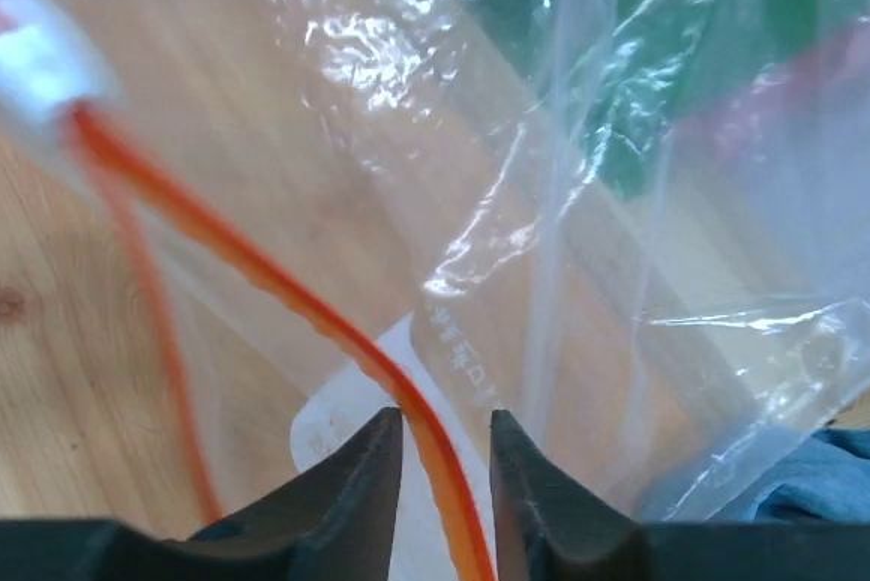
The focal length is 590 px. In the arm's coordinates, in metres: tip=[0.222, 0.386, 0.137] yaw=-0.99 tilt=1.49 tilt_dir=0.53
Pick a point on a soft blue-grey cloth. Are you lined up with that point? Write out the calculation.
Soft blue-grey cloth: pixel (842, 475)
Spot straight below the gripper: (280, 542)
Offset right in the image ≈ 0.262 m
Offset up in the image ≈ 0.054 m
Image right, in the arm's axes = (cos(yaw), sin(yaw)) = (cos(-0.99), sin(-0.99)) = (0.549, -0.836)
Image up, in the arm's axes = (-sin(yaw), cos(yaw)) = (0.836, 0.549)
Move = offset right × image right + offset up × image up = 0.262 × (0.549, -0.836) + 0.054 × (0.836, 0.549) = (0.189, -0.189) m
Goal = tip + move = (0.222, 0.386) + (0.189, -0.189) = (0.411, 0.197) m
Distance to move = √(0.189² + (-0.189)²) = 0.267 m
Lined up (within 0.02 m)? 0.267 ≥ 0.02, so no
